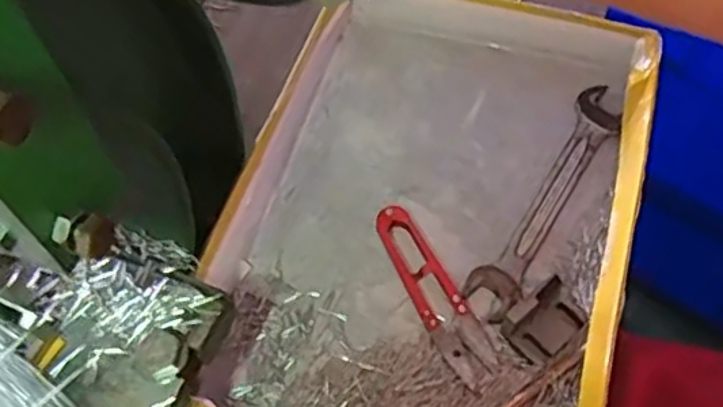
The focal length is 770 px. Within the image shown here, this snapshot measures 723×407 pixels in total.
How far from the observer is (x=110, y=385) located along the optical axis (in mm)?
342

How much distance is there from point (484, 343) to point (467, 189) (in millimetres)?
99

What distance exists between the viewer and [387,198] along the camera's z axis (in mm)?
461

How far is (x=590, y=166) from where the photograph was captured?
470 millimetres

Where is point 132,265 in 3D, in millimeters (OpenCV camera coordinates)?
(-111, 30, 375)

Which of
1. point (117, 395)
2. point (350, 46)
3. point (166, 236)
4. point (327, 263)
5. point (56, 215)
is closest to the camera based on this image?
point (56, 215)

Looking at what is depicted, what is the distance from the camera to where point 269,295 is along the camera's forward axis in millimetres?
437

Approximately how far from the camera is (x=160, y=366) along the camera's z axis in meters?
0.34

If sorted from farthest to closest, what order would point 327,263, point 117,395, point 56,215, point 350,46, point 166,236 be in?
point 350,46
point 327,263
point 166,236
point 117,395
point 56,215

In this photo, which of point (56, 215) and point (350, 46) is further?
point (350, 46)

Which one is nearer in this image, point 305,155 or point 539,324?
point 539,324

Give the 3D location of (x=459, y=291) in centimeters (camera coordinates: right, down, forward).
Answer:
(5.5, 4.9, 42.7)

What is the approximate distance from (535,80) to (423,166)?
0.326 feet

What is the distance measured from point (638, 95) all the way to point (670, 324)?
73.1 cm

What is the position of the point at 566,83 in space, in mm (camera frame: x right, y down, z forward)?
(135, -79, 500)

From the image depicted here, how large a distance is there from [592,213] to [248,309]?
210mm

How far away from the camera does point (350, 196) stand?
0.46m

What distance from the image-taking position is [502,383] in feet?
1.31

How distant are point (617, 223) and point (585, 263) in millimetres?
36

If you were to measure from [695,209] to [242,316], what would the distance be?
698 mm

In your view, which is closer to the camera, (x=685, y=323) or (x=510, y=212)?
(x=510, y=212)

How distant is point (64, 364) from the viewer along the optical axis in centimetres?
34.6

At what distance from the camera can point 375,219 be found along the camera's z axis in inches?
17.88
